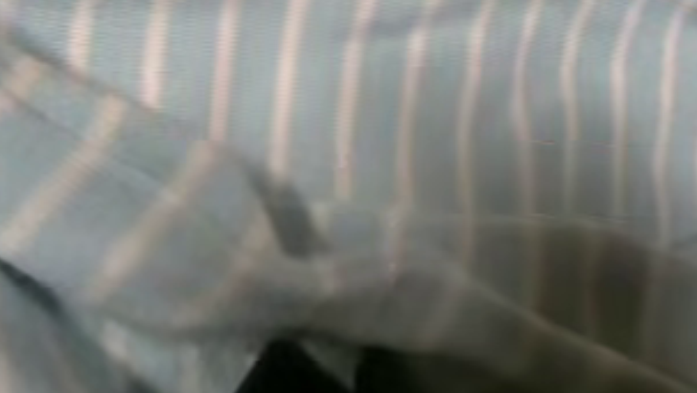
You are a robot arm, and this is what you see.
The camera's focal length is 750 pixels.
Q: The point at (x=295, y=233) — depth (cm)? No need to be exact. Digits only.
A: 11
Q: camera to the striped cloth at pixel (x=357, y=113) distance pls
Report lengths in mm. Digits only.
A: 112
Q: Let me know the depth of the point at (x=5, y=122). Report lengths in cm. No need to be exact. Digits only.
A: 9
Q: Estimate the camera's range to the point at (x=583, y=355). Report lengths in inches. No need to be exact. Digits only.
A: 4
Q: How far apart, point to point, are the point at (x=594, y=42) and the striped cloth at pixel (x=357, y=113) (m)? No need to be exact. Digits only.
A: 0.05
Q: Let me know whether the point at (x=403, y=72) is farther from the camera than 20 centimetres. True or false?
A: false
